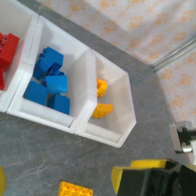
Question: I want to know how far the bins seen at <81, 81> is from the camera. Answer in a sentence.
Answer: The distance between the camera and the bins seen at <81, 81> comes out to 34.2 centimeters.

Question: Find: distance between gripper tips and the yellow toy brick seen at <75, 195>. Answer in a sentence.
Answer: The gap between the jaw tips and the yellow toy brick seen at <75, 195> is about 22.4 centimeters.

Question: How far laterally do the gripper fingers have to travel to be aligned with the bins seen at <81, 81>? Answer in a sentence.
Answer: Lining my fingers up with the bins seen at <81, 81> takes a sideways move of 1.8 centimeters to the left.

